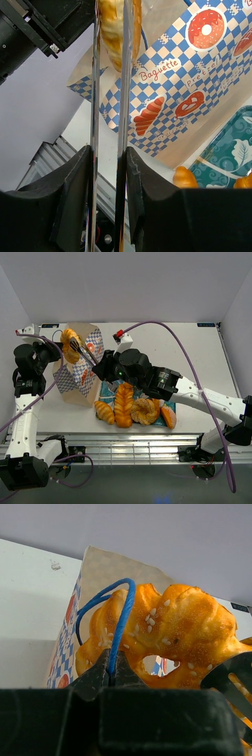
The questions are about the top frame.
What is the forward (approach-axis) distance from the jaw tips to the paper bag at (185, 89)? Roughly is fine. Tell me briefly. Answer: About 13 centimetres, forward only.
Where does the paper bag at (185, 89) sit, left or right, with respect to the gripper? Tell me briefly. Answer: Easy: right.
